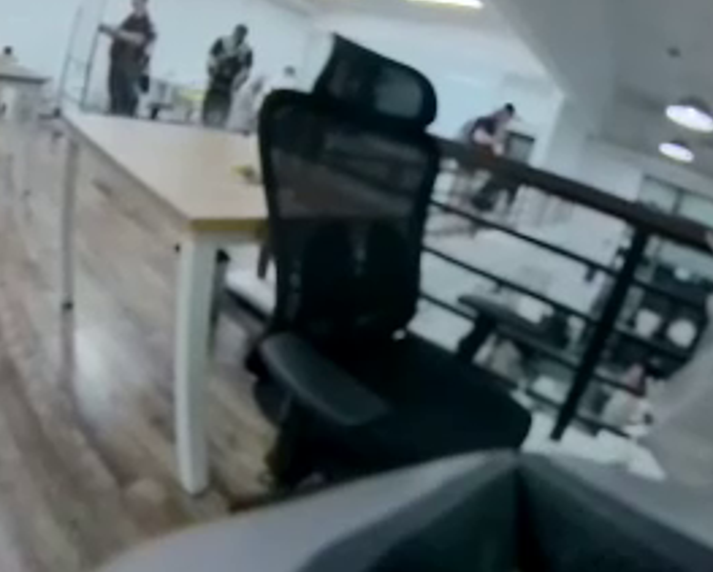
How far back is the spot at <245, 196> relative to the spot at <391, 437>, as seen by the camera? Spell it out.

seventeen centimetres

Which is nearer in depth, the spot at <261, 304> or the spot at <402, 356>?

the spot at <402, 356>

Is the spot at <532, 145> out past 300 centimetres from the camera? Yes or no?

yes

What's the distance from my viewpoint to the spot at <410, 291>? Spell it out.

one hundred eight centimetres

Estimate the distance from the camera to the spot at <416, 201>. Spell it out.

one hundred three centimetres

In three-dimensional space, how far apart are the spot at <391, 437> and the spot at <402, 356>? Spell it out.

thirty centimetres

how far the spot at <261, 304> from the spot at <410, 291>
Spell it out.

one hundred two centimetres

